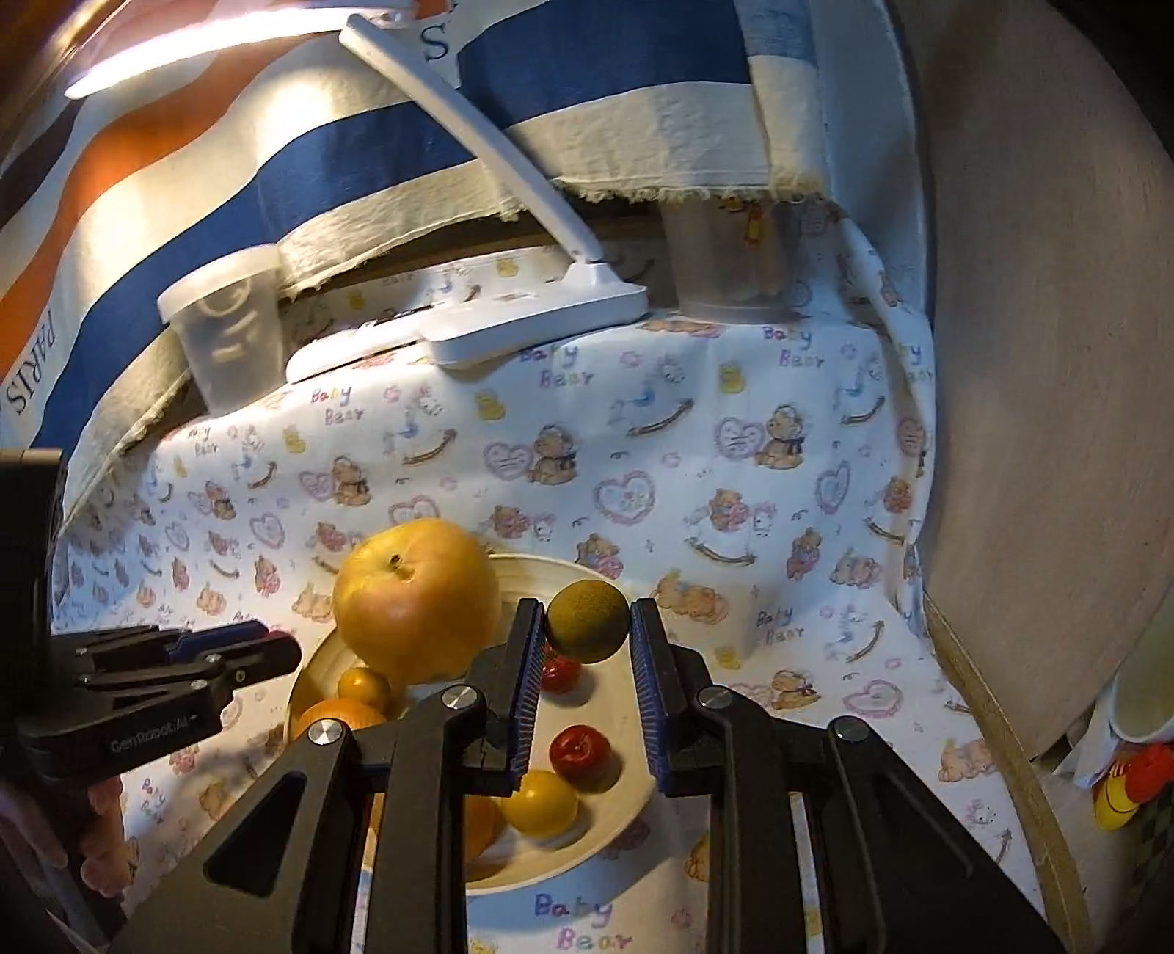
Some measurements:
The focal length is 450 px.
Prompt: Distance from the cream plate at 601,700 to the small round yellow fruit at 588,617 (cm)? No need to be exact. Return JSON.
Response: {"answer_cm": 11}

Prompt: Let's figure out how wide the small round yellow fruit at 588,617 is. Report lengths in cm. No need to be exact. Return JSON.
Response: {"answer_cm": 2}

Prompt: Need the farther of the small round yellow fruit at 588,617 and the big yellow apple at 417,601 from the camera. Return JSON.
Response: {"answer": "big yellow apple"}

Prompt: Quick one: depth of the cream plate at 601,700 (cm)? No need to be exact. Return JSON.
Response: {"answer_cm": 20}

